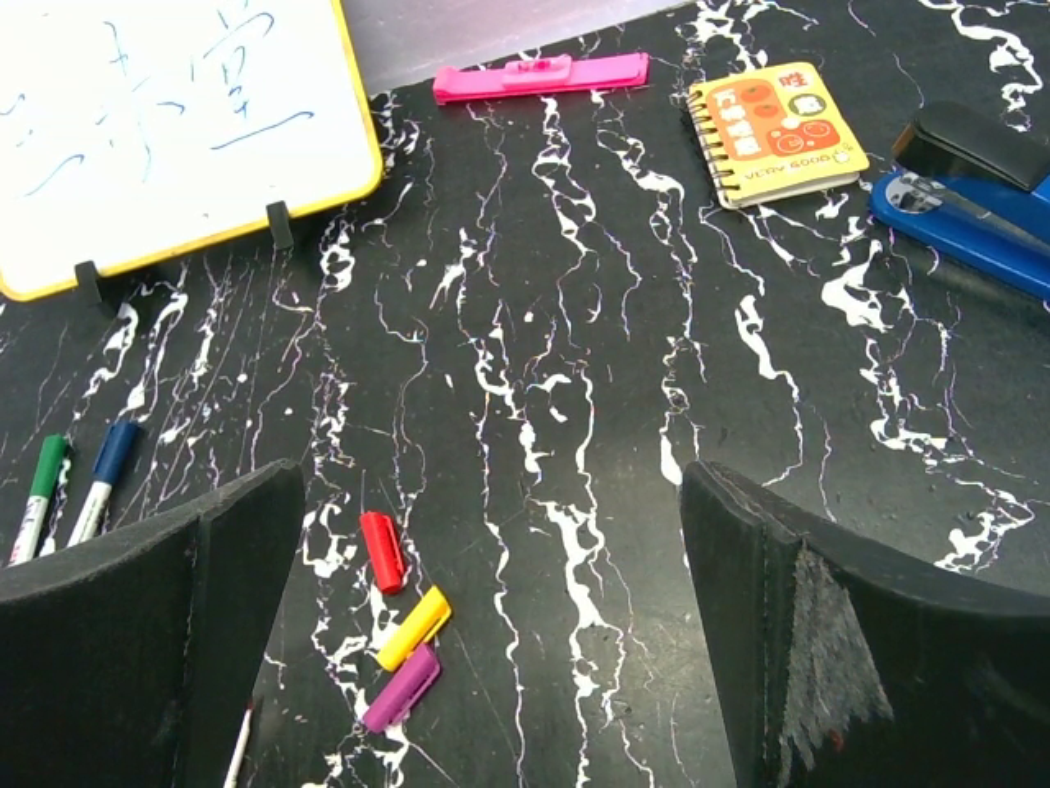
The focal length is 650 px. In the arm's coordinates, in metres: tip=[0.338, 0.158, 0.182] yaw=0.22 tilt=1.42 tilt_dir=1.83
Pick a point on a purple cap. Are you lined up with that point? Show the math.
Purple cap: pixel (420, 668)
Going straight down, the gripper lands at: (605, 618)
Error right in the image ≈ -0.082 m
Error up in the image ≈ -0.019 m
Image right, in the arm's axes = (cos(yaw), sin(yaw)) = (cos(0.22), sin(0.22)) = (0.976, 0.218)
Image up, in the arm's axes = (-sin(yaw), cos(yaw)) = (-0.218, 0.976)
Move = error right × image right + error up × image up = -0.082 × (0.976, 0.218) + (-0.019) × (-0.218, 0.976) = (-0.076, -0.036) m
Target = tip + move = (0.338, 0.158) + (-0.076, -0.036) = (0.262, 0.122) m
Distance to move = √((-0.076)² + (-0.036)²) = 0.084 m
Lined up (within 0.02 m)? 0.084 ≥ 0.02, so no
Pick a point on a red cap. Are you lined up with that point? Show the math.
Red cap: pixel (378, 526)
Going straight down, the gripper lands at: (605, 618)
Error right in the image ≈ -0.109 m
Error up in the image ≈ 0.050 m
Image right, in the arm's axes = (cos(yaw), sin(yaw)) = (cos(0.22), sin(0.22)) = (0.976, 0.218)
Image up, in the arm's axes = (-sin(yaw), cos(yaw)) = (-0.218, 0.976)
Move = error right × image right + error up × image up = -0.109 × (0.976, 0.218) + 0.050 × (-0.218, 0.976) = (-0.117, 0.025) m
Target = tip + move = (0.338, 0.158) + (-0.117, 0.025) = (0.221, 0.183) m
Distance to move = √((-0.117)² + 0.025²) = 0.120 m
Lined up (within 0.02 m)? 0.120 ≥ 0.02, so no
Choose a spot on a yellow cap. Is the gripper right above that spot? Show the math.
Yellow cap: pixel (429, 616)
Going straight down, the gripper lands at: (605, 618)
Error right in the image ≈ -0.079 m
Error up in the image ≈ 0.003 m
Image right, in the arm's axes = (cos(yaw), sin(yaw)) = (cos(0.22), sin(0.22)) = (0.976, 0.218)
Image up, in the arm's axes = (-sin(yaw), cos(yaw)) = (-0.218, 0.976)
Move = error right × image right + error up × image up = -0.079 × (0.976, 0.218) + 0.003 × (-0.218, 0.976) = (-0.078, -0.014) m
Target = tip + move = (0.338, 0.158) + (-0.078, -0.014) = (0.260, 0.144) m
Distance to move = √((-0.078)² + (-0.014)²) = 0.079 m
Lined up (within 0.02 m)? 0.079 ≥ 0.02, so no
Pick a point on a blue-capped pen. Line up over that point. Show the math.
Blue-capped pen: pixel (122, 434)
Going straight down, the gripper lands at: (605, 618)
Error right in the image ≈ -0.289 m
Error up in the image ≈ 0.126 m
Image right, in the arm's axes = (cos(yaw), sin(yaw)) = (cos(0.22), sin(0.22)) = (0.976, 0.218)
Image up, in the arm's axes = (-sin(yaw), cos(yaw)) = (-0.218, 0.976)
Move = error right × image right + error up × image up = -0.289 × (0.976, 0.218) + 0.126 × (-0.218, 0.976) = (-0.310, 0.060) m
Target = tip + move = (0.338, 0.158) + (-0.310, 0.060) = (0.028, 0.218) m
Distance to move = √((-0.310)² + 0.060²) = 0.316 m
Lined up before moving (within 0.02 m)? 0.316 ≥ 0.02, so no
